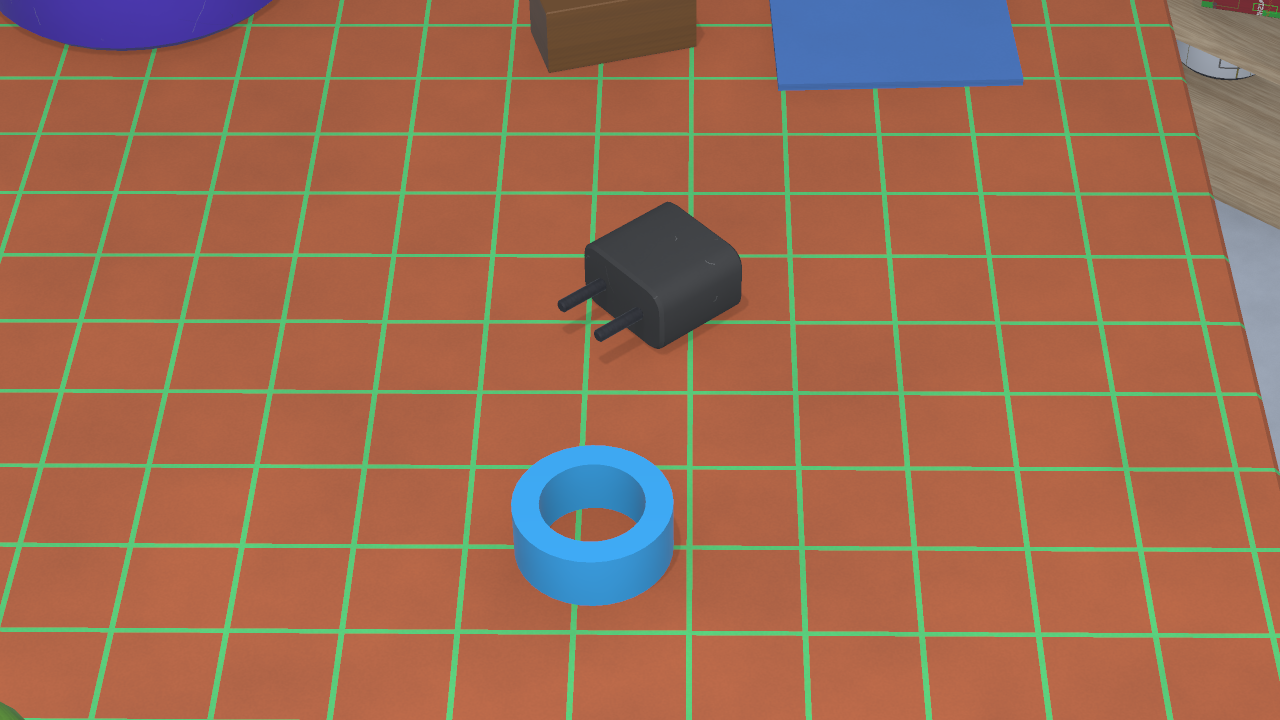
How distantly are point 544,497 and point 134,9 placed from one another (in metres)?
0.296

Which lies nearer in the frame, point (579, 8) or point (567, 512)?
point (567, 512)

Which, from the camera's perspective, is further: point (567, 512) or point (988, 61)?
point (988, 61)

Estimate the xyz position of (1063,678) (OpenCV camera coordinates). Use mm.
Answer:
(122, 92, 717)

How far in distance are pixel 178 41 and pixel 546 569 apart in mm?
315

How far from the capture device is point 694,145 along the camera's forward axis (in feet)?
2.956

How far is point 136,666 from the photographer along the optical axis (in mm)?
724

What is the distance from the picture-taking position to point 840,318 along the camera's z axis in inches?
32.73

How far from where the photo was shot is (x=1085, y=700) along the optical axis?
2.331ft

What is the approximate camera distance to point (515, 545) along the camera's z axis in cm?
74.7

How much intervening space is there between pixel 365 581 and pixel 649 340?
0.437ft

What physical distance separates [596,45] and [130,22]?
0.575 feet

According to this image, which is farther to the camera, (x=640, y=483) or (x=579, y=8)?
(x=579, y=8)

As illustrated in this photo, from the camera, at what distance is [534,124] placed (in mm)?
911

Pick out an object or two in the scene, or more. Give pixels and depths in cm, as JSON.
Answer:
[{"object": "plug", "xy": [659, 276], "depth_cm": 80.9}]

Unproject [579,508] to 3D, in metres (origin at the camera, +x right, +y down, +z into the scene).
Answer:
(-0.019, 0.046, 0.768)

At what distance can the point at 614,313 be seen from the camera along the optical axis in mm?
830

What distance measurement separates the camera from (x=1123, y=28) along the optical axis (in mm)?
951
